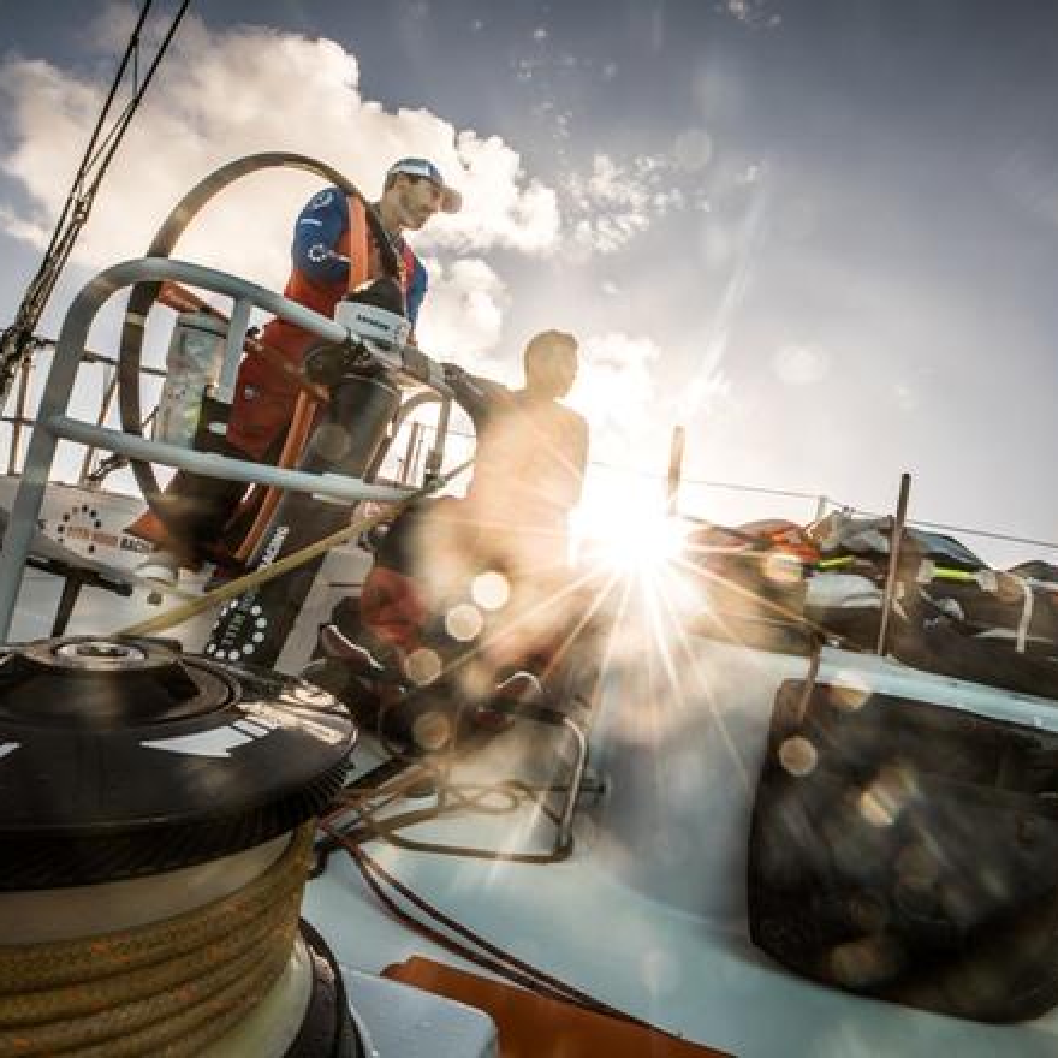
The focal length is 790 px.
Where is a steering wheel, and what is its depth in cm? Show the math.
Pixel: (167, 248)
Edges: (123, 426), (301, 157)
Size in the image = √((301 - 123)² + (426 - 157)²) = 323 px
Physical size ≈ 90.1 cm
Depth = focal length × physical size / size in the image = 790 × 90.1 / 323 = 220.4 cm
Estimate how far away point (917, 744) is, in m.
1.74
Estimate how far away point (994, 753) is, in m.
1.74
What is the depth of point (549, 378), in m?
3.02
